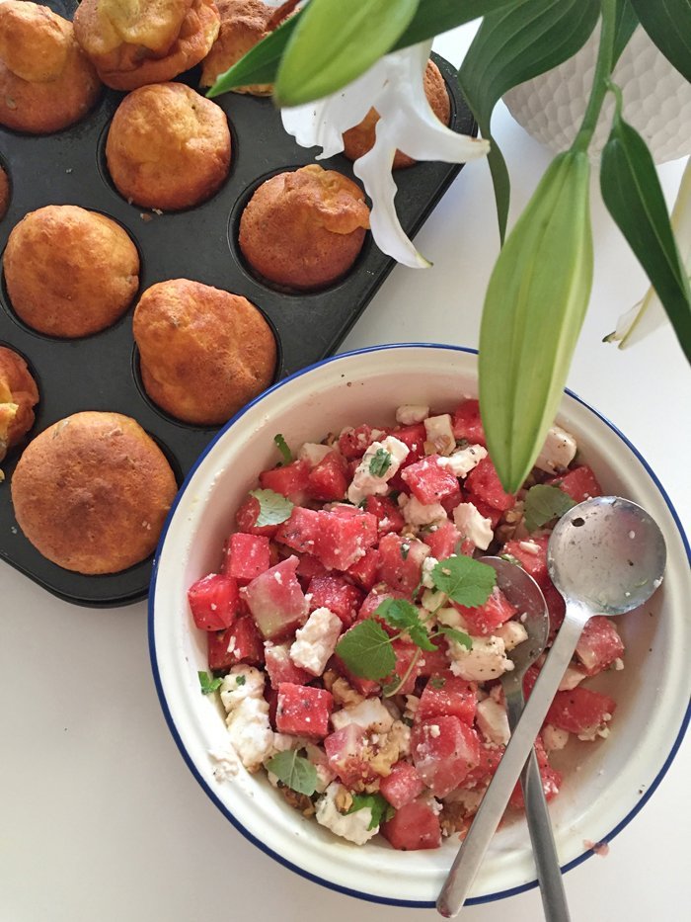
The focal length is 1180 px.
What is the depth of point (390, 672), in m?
0.513
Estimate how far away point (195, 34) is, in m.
0.590
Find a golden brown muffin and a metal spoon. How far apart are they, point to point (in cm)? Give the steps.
Golden brown muffin: pixel (93, 493), depth ≈ 55.3 cm
Metal spoon: pixel (590, 585), depth ≈ 52.6 cm
Difference in the image plane ≈ 23.1 cm
Depth difference = 55.3 - 52.6 = 2.7 cm
Distance = √(difference in the image plane² + depth difference²) = √(23.1² + 2.7²) = 23.3 cm
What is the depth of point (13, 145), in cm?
60.4
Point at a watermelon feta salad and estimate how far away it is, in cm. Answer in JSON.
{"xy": [390, 625], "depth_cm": 51.6}
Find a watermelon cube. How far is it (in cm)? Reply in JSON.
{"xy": [277, 600], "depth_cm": 52.8}
